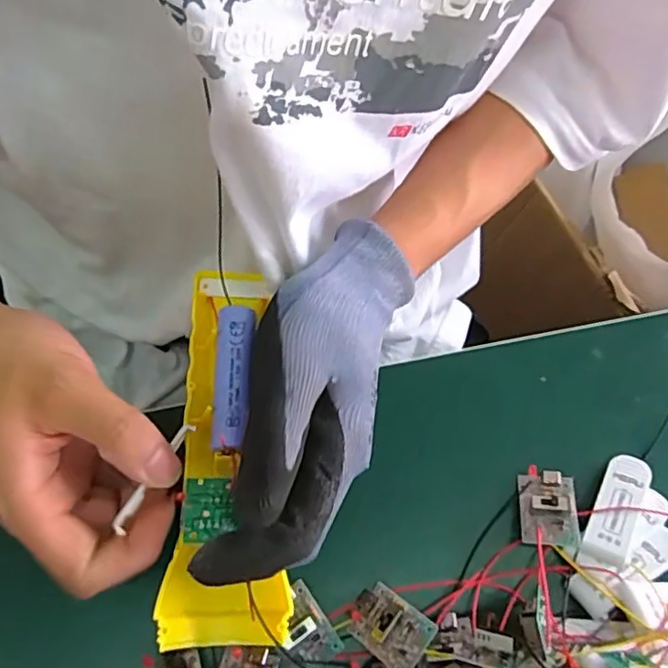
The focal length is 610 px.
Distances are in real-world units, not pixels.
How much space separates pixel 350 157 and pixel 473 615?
211 mm

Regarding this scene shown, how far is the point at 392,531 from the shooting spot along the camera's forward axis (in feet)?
0.999

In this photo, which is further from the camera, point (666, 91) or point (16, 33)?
point (666, 91)

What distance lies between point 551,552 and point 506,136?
0.217 metres

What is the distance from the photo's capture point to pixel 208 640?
24.2 centimetres

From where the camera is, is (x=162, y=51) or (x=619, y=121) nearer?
(x=162, y=51)

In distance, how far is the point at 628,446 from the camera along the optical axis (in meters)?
0.325

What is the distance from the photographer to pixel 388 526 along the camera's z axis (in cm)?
30.6

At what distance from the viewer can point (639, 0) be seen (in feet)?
0.916

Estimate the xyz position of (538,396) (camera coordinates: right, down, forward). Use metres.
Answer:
(0.112, 0.034, 0.336)

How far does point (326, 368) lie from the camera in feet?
0.800

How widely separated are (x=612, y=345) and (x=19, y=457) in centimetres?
30.5

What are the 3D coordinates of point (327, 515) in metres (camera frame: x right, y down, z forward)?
(-0.003, 0.070, 0.235)

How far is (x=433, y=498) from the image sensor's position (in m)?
0.313

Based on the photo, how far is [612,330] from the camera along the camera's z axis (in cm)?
35.3

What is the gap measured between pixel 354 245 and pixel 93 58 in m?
0.135

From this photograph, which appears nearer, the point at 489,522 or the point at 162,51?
the point at 162,51

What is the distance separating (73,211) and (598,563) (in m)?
0.327

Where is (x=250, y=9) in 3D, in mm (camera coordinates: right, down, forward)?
(-25, -94, 173)

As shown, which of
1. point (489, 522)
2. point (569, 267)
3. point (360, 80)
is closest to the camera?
point (360, 80)

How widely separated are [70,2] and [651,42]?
260 mm

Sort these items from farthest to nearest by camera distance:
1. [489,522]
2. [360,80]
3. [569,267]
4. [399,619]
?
1. [569,267]
2. [489,522]
3. [399,619]
4. [360,80]

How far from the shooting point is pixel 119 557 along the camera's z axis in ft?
0.768
